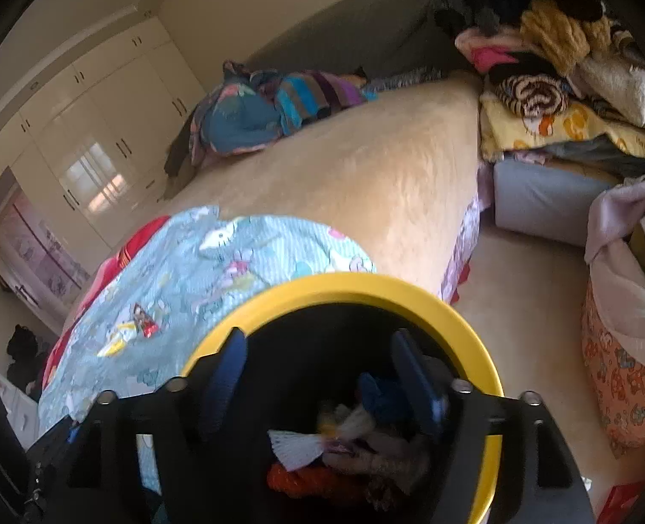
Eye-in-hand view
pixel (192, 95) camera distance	235.3 cm
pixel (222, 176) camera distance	101.9 cm
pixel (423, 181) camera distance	44.1 cm
